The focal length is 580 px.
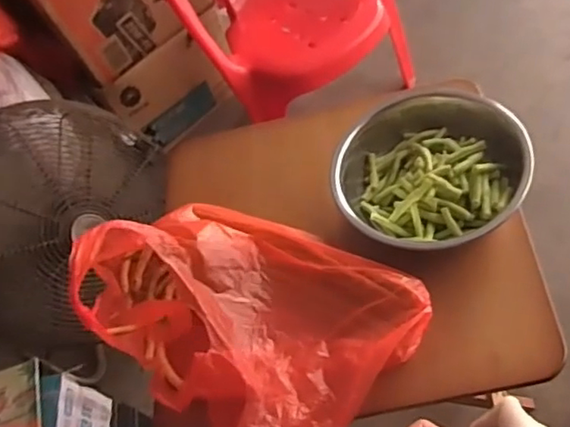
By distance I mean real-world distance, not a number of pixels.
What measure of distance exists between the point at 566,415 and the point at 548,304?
482mm

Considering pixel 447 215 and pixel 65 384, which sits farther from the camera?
pixel 65 384

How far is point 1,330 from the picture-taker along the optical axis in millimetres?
1279

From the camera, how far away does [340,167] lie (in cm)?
72.9

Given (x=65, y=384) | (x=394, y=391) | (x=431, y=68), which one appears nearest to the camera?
(x=394, y=391)

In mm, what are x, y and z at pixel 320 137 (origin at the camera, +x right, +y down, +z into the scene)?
(57, -108, 871)

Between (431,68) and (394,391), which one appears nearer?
(394,391)

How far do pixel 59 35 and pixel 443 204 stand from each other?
108.7cm

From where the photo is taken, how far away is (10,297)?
4.213 ft

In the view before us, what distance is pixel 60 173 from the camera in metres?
1.273

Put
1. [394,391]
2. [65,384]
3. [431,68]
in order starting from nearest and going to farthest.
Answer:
[394,391], [65,384], [431,68]

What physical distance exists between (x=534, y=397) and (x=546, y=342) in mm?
479

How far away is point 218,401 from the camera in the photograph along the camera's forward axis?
62.6 cm

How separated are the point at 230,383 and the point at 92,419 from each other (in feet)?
1.485

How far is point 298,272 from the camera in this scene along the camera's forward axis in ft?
2.204

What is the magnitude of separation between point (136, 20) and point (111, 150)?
1.010ft

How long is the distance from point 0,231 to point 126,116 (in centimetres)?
42.7

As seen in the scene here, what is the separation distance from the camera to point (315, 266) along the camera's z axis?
2.191 feet

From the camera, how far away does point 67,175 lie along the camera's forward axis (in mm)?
1280

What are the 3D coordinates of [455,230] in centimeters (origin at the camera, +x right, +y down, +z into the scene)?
(20.9, 2.1, 68.5)

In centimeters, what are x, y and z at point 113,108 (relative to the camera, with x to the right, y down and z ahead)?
(-38.9, -23.7, 150.8)

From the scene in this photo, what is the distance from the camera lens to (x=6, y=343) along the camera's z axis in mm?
1272
